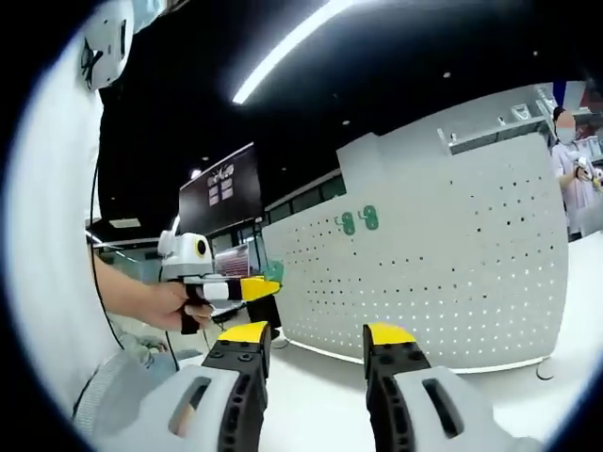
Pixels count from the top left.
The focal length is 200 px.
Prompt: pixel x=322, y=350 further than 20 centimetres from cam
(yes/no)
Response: Yes.

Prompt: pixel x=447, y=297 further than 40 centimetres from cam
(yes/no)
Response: No.

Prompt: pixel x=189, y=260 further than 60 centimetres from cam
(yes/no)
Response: No.

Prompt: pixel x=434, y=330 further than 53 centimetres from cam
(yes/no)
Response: No.

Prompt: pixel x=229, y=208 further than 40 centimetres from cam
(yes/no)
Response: Yes.

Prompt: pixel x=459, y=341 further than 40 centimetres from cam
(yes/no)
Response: No.

